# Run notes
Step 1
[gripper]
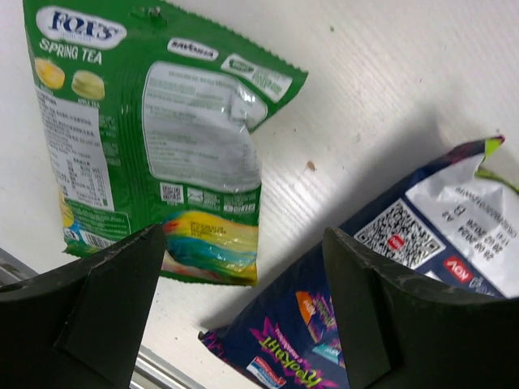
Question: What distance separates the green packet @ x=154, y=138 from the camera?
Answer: 0.141 meters.

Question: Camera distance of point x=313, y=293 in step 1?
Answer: 0.186 meters.

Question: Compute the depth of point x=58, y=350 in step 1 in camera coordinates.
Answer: 0.072 meters.

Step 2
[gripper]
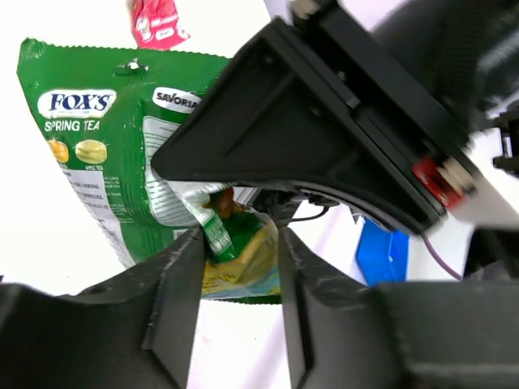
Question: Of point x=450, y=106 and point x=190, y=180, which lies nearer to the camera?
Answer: Point x=450, y=106.

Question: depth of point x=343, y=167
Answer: 0.124 meters.

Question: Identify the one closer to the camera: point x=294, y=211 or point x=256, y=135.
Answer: Point x=256, y=135.

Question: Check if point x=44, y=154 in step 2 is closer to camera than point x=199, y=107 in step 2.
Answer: No.

